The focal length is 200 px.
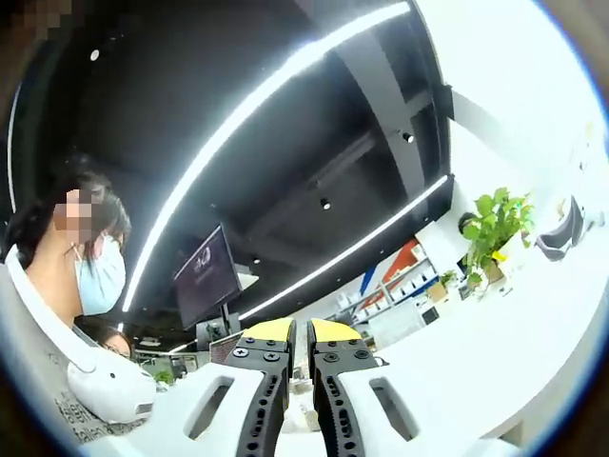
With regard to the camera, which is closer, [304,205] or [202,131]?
[202,131]

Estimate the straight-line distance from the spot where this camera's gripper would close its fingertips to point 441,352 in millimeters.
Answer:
556

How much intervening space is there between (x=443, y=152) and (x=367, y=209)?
79.71 inches

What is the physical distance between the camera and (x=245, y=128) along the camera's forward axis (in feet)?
6.87

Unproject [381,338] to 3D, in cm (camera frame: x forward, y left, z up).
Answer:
(135.6, -63.3, -88.2)

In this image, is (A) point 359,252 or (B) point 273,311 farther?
(B) point 273,311

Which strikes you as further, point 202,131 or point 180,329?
point 180,329

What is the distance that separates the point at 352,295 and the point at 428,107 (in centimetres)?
508.8

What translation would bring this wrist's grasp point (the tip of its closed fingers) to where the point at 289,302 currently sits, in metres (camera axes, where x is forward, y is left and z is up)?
(5.408, 0.379, -2.065)

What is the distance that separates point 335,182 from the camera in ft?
9.97

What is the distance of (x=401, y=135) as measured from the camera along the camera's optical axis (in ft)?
7.94

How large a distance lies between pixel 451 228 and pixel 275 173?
4.79 m

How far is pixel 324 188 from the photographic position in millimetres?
3079

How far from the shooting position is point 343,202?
340.3cm

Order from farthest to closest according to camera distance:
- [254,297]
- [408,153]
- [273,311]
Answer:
1. [273,311]
2. [254,297]
3. [408,153]

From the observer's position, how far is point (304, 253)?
410.8 cm

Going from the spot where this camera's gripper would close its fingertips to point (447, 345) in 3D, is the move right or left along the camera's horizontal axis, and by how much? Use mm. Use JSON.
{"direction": "right", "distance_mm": 426}

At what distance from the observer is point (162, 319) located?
4190 mm

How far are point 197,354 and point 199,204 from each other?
4.95m

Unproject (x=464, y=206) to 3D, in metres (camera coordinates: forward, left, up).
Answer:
(3.801, -4.069, 0.572)

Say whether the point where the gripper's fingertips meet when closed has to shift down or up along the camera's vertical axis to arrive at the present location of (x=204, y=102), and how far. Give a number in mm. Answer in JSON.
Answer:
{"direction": "up", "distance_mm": 1441}

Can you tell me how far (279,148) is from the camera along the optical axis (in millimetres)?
2421

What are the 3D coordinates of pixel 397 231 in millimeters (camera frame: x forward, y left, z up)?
(4700, -2402, -73)

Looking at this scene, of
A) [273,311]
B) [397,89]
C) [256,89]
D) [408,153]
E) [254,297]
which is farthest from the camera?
[273,311]

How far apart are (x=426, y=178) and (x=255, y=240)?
356.3 cm

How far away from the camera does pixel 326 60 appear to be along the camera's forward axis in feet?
5.49

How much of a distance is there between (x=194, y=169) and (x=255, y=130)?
937 millimetres
